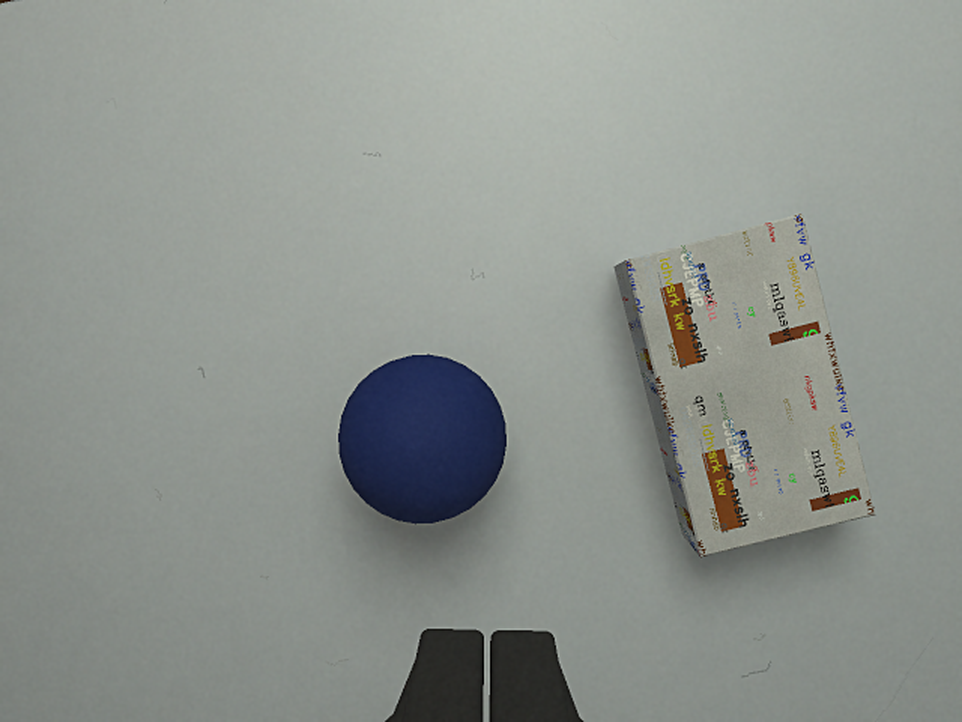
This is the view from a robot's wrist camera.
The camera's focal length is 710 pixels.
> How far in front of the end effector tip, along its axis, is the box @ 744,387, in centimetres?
13.6 centimetres
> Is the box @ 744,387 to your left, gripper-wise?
nope
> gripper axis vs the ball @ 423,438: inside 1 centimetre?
nope
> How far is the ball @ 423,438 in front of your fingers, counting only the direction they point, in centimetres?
10.9 centimetres
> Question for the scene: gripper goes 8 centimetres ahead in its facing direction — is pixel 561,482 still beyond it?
yep
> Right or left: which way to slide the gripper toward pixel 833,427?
right
